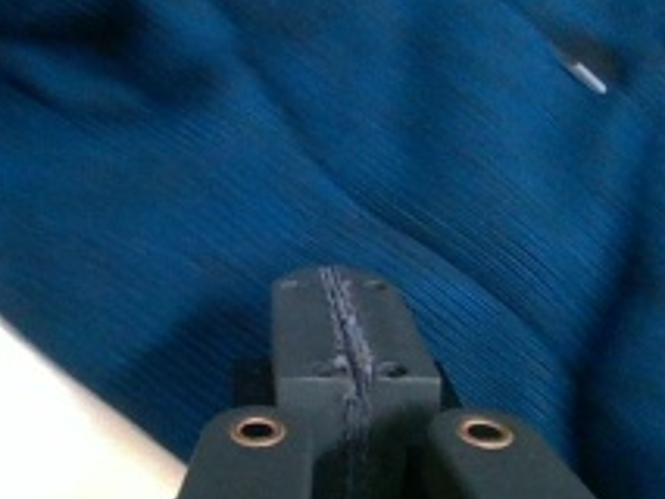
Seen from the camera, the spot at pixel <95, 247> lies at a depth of 10.4 centimeters.
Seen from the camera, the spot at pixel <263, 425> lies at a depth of 7.1 centimeters.
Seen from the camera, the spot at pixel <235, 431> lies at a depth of 6.9 centimeters.
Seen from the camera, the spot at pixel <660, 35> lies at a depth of 17.5 centimeters.
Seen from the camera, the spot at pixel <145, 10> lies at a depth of 12.2 centimeters.
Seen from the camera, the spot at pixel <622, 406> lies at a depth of 12.9 centimeters.
